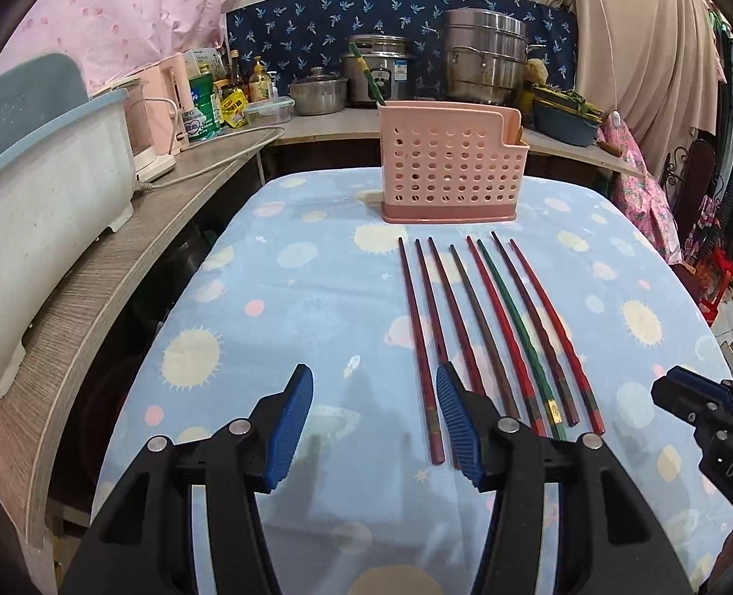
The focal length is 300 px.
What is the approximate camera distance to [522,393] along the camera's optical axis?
0.619 ft

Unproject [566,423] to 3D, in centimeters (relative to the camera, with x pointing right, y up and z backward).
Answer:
(14.5, -9.4, -16.7)

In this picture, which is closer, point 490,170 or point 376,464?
point 376,464

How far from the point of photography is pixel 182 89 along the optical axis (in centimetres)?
42.8

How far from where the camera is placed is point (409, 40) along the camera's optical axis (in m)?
0.681

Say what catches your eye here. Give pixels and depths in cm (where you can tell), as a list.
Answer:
- ninth chopstick [368, 77]
- pink holder [450, 164]: 30.4 cm
- lid [317, 76]: 70.9 cm

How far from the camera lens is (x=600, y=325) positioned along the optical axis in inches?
8.75

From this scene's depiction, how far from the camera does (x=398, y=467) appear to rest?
0.163 metres

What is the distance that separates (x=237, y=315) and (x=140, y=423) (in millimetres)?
139

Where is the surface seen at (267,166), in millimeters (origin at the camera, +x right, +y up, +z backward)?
(-273, 356, -723)

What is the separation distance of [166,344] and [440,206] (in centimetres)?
34.0

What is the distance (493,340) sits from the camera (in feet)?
0.725

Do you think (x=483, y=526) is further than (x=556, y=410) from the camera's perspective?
No

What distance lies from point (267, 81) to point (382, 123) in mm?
859

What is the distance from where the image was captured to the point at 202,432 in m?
0.179

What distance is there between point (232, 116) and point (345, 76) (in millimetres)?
390

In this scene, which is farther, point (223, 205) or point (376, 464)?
point (223, 205)

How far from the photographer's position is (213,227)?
576 mm
